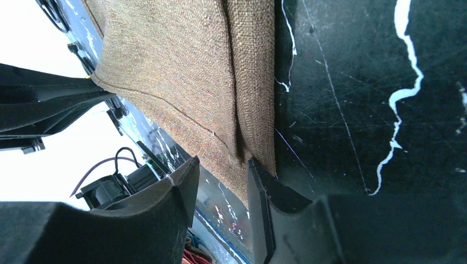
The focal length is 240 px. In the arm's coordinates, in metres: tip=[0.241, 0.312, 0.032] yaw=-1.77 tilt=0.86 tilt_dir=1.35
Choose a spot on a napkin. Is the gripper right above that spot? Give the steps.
Napkin: pixel (187, 77)
Spot straight below the gripper: (230, 156)
Error right in the picture ≈ -0.040 m
Error up in the picture ≈ 0.038 m
Picture right, in the arm's axes = (cos(yaw), sin(yaw)) = (cos(-1.77), sin(-1.77)) = (-0.198, -0.980)
Picture up, in the arm's axes = (-sin(yaw), cos(yaw)) = (0.980, -0.198)
Move = error right × picture right + error up × picture up = -0.040 × (-0.198, -0.980) + 0.038 × (0.980, -0.198) = (0.045, 0.032) m
Target = tip + move = (0.241, 0.312) + (0.045, 0.032) = (0.286, 0.344) m
Length of the move = √(0.045² + 0.032²) = 0.055 m
Lined up (within 0.02 m)? 0.055 ≥ 0.02, so no
